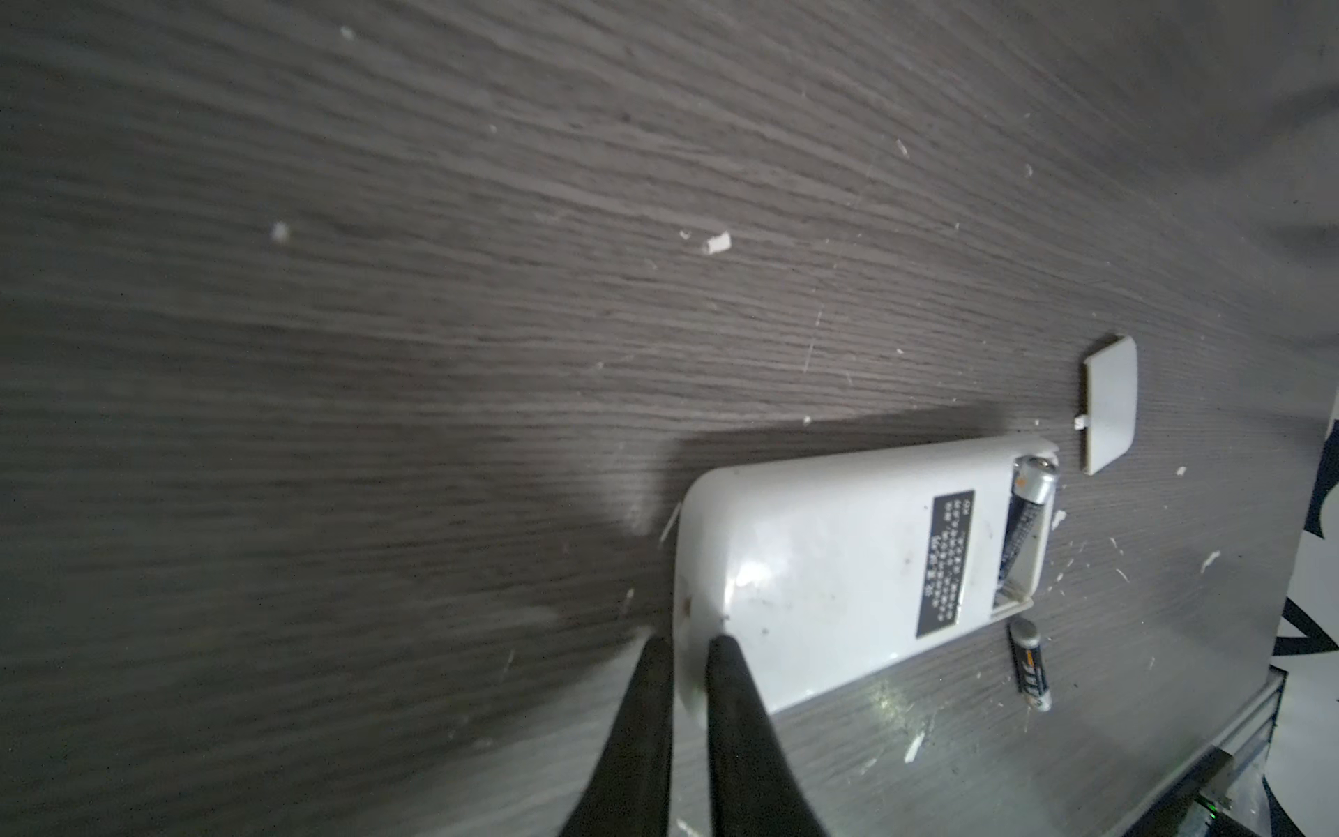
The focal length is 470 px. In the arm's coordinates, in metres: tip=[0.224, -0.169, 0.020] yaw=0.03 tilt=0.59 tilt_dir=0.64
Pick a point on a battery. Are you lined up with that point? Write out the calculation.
Battery: pixel (1029, 672)
Going straight down, the gripper lands at: (651, 636)
Error right in the image ≈ 0.164 m
Error up in the image ≈ -0.065 m
Image right, in the arm's axes = (cos(yaw), sin(yaw)) = (cos(0.03), sin(0.03)) = (1.000, 0.030)
Image up, in the arm's axes = (-sin(yaw), cos(yaw)) = (-0.030, 1.000)
Move = error right * image right + error up * image up = 0.164 * (1.000, 0.030) + (-0.065) * (-0.030, 1.000) = (0.166, -0.060) m
Target = tip + move = (0.224, -0.169) + (0.166, -0.060) = (0.390, -0.229) m
Distance to move = sqrt(0.166^2 + (-0.060)^2) = 0.177 m
Lined up (within 0.02 m)? 0.177 >= 0.02, so no
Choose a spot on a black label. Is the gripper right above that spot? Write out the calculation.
Black label: pixel (950, 524)
Going straight down, the gripper lands at: (651, 636)
Error right in the image ≈ 0.077 m
Error up in the image ≈ 0.017 m
Image right, in the arm's axes = (cos(yaw), sin(yaw)) = (cos(0.03), sin(0.03)) = (1.000, 0.030)
Image up, in the arm's axes = (-sin(yaw), cos(yaw)) = (-0.030, 1.000)
Move = error right * image right + error up * image up = 0.077 * (1.000, 0.030) + 0.017 * (-0.030, 1.000) = (0.076, 0.019) m
Target = tip + move = (0.224, -0.169) + (0.076, 0.019) = (0.300, -0.150) m
Distance to move = sqrt(0.076^2 + 0.019^2) = 0.078 m
Lined up (within 0.02 m)? 0.078 >= 0.02, so no
